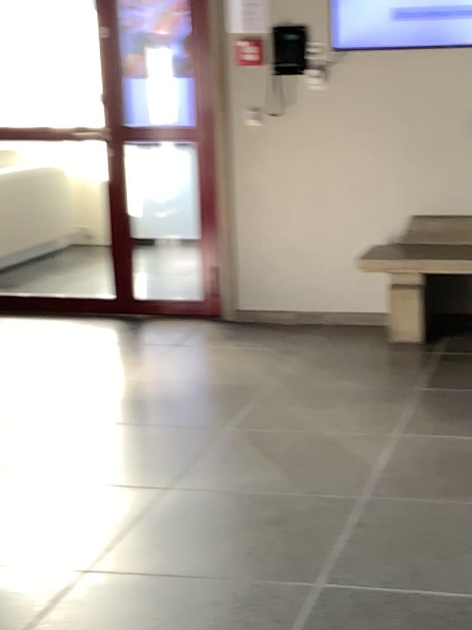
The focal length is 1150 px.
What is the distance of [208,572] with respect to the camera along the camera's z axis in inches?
128

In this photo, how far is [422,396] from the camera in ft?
16.1

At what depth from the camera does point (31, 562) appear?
3.40m

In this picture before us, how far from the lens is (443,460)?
4.07 meters

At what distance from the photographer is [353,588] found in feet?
10.1

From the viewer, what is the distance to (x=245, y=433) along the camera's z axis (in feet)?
14.8
